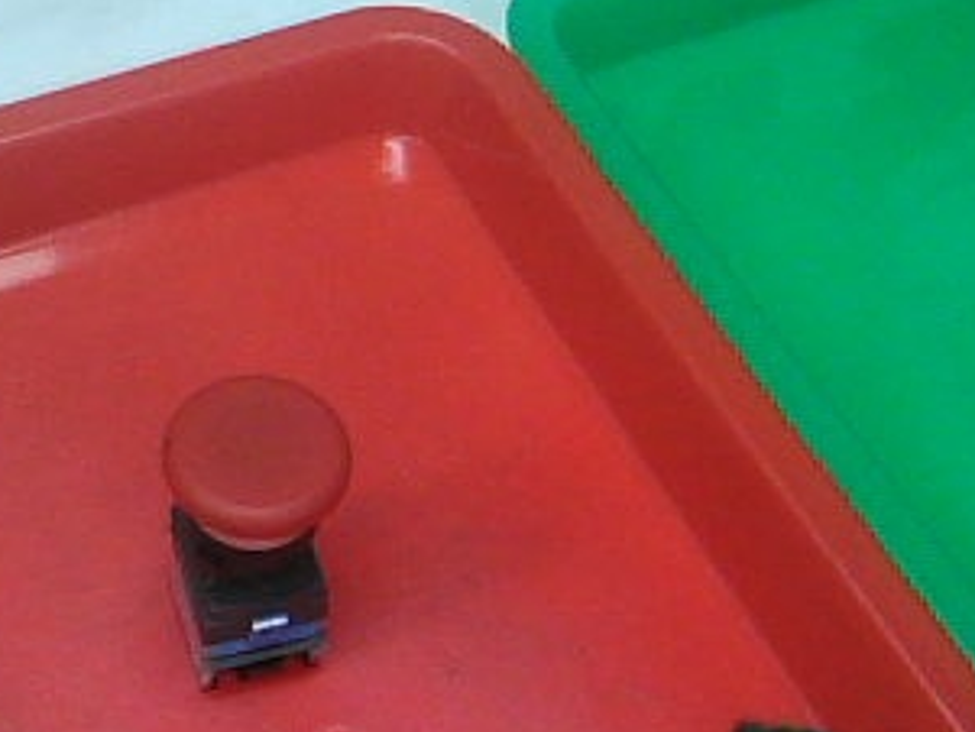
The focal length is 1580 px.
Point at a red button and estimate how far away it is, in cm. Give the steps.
Pixel: (254, 448)
Opposite edges: (195, 395), (318, 519)
Span in the image = sqrt((318 - 195)^2 + (519 - 395)^2) = 175 px
Actual span: about 3.7 cm
Depth = focal length * actual span / span in the image = 1580 * 3.7 / 175 = 33.4 cm
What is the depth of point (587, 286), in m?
0.417
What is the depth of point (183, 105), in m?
0.434
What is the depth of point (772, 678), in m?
0.378
